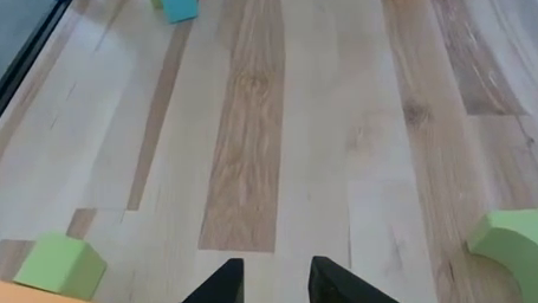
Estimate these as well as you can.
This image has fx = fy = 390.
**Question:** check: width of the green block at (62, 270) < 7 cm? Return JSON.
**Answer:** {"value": true}

